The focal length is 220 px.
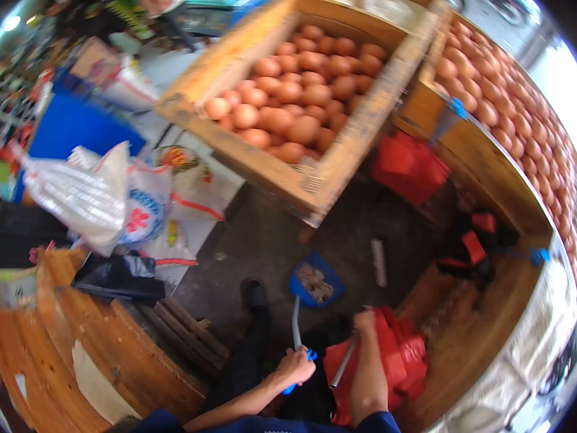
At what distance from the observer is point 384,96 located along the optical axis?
0.261 m

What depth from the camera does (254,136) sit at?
1.227ft

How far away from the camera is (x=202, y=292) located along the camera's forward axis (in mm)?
1243

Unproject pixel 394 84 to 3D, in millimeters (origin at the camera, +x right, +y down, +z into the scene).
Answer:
(168, -204, 271)

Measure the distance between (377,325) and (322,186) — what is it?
1.752ft

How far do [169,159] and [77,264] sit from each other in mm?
664

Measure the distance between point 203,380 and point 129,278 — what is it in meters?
0.782

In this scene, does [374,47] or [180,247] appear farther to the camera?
[180,247]

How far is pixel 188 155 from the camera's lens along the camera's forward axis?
0.914 metres

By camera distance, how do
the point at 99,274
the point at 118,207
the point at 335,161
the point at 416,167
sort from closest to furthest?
the point at 335,161 < the point at 416,167 < the point at 118,207 < the point at 99,274

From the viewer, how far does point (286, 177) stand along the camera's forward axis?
26.2 cm

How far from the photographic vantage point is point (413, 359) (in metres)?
0.410

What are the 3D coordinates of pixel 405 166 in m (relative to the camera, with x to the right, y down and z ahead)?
(0.305, -0.132, 0.507)

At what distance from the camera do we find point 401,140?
48.4 cm

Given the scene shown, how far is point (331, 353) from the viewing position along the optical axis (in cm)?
62.8

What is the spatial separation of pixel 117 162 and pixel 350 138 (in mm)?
816

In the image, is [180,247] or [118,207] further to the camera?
[180,247]

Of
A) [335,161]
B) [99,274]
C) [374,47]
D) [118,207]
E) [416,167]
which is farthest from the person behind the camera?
[99,274]

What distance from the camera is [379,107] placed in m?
0.263

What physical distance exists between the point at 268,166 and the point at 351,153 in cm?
10.5

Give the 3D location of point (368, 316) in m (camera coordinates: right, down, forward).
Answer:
(0.236, 0.286, 0.569)

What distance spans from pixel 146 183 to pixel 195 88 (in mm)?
547

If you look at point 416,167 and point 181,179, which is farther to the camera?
point 181,179
